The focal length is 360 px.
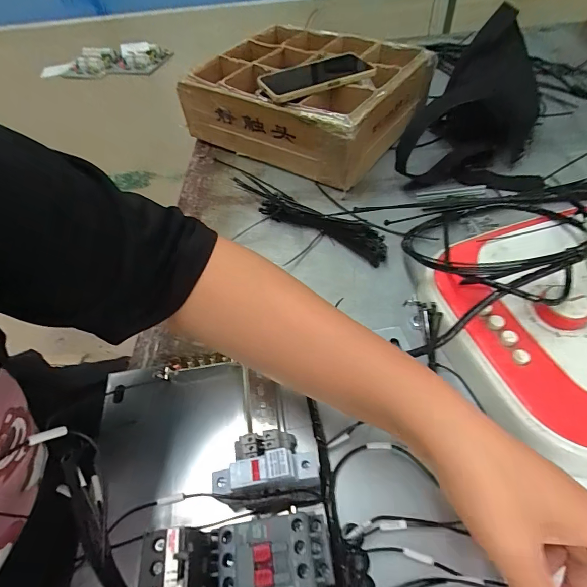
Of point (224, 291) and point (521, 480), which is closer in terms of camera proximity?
point (521, 480)

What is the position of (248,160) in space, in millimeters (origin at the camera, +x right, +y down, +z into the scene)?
(-76, -224, 604)

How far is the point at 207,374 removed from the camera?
0.375m

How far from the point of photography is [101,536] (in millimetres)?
228

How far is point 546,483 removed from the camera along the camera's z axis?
19.4 cm

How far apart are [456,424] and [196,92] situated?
59.4cm

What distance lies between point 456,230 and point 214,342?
0.362 meters

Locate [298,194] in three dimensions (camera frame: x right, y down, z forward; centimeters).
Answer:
(0.7, -15.1, 54.8)

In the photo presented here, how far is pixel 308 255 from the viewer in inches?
18.60

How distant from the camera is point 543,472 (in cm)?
19.7

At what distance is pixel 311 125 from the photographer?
1.592 feet

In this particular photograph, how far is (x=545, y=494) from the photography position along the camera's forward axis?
0.191 meters

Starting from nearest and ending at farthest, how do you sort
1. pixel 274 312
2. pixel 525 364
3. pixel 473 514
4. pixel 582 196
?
pixel 473 514, pixel 274 312, pixel 525 364, pixel 582 196

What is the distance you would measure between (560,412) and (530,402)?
0.021 m

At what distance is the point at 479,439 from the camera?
199mm

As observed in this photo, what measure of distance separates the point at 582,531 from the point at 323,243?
362 millimetres

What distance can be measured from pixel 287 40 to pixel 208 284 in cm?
57.4

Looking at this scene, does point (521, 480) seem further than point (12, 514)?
No

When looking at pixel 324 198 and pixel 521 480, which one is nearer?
pixel 521 480

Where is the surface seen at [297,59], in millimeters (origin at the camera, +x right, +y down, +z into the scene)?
(7, -394, 603)

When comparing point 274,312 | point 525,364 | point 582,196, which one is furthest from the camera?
point 582,196

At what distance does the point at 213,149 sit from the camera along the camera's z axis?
62.6 centimetres

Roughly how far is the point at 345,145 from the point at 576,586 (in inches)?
18.46
